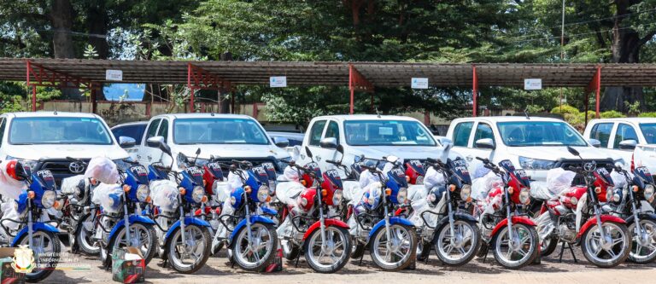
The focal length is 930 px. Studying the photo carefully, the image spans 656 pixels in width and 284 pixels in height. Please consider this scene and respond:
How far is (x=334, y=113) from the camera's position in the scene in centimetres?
3058

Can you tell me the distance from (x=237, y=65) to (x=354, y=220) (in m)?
12.3

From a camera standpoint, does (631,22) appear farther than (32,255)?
Yes

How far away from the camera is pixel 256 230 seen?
373 inches

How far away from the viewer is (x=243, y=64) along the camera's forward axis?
21.8 meters

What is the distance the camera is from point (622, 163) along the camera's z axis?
42.6ft

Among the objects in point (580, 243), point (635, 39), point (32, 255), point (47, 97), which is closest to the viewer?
point (32, 255)

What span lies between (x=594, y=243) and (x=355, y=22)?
20.7m

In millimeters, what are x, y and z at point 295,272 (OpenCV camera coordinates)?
(-336, 1371, 9766)

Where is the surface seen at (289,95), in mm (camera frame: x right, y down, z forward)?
(-1307, -1580, 31297)

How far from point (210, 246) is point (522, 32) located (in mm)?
44494

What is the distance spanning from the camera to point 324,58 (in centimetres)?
2925

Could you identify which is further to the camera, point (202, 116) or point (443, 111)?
point (443, 111)

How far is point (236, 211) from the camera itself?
31.9ft

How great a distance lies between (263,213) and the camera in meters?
9.72

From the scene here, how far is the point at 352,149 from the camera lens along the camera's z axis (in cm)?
1388

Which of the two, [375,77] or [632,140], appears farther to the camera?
[375,77]

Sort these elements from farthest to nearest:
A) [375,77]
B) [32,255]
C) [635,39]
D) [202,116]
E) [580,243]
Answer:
[635,39], [375,77], [202,116], [580,243], [32,255]

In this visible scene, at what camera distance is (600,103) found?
51.2 m

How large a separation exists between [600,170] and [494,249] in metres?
1.53

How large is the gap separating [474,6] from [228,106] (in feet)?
44.5

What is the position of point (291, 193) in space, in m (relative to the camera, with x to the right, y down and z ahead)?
(-0.39, 0.55, 10.06)

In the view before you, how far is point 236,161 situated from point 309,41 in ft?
68.8
